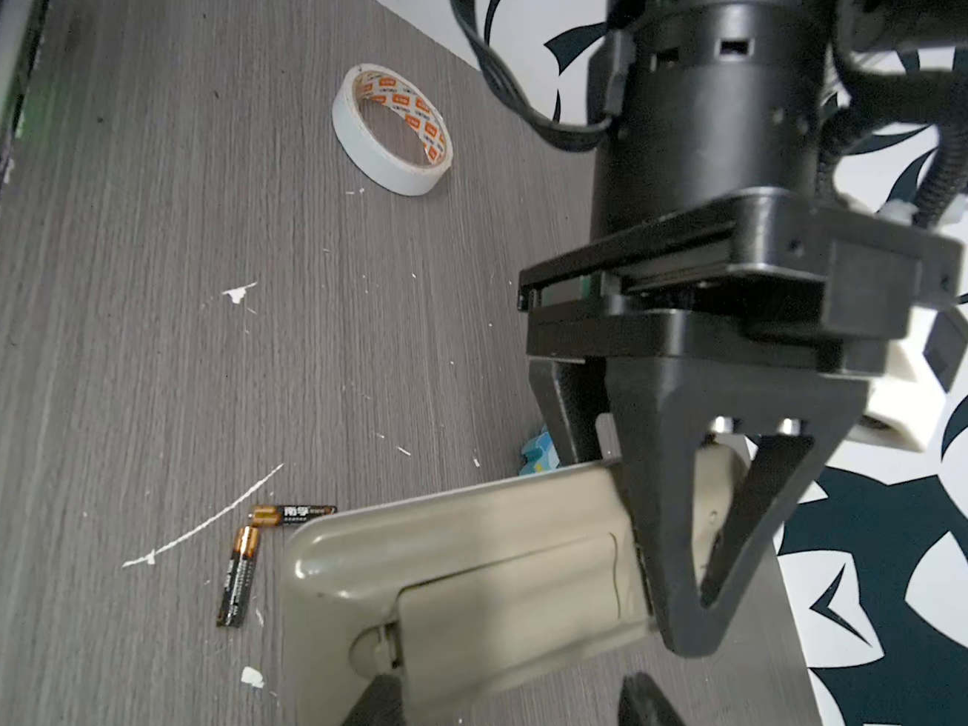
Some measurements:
Prompt: I need the length of the remote control located at <374, 548>. In millimetres, please. Leave out the unit.
Response: 85

Prompt: What's the spatial distance between the battery cover located at <514, 587> and the remote control located at <374, 548> in millimetres? Leave out the unit.
Response: 33

Prompt: How far away from the viewer does the table located at <144, 349> sit in millimetres? Leave out the unit.
Response: 250

